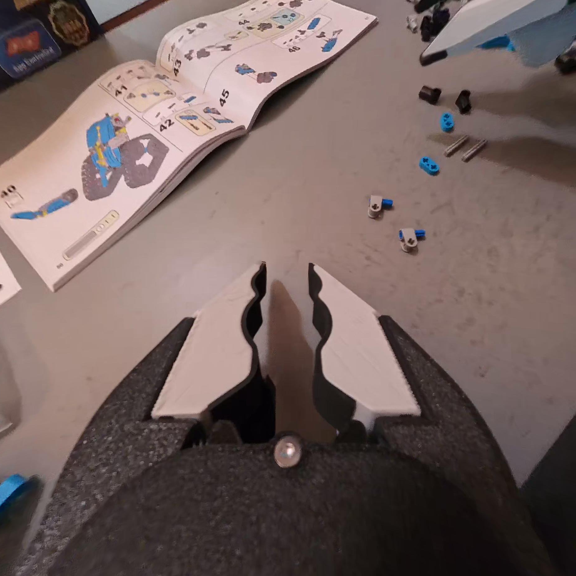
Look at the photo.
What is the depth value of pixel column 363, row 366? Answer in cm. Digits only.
7.4
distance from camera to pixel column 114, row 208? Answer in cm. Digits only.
18.7
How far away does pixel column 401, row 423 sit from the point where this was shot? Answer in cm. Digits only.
6.0
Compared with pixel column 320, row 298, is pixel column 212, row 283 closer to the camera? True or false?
false
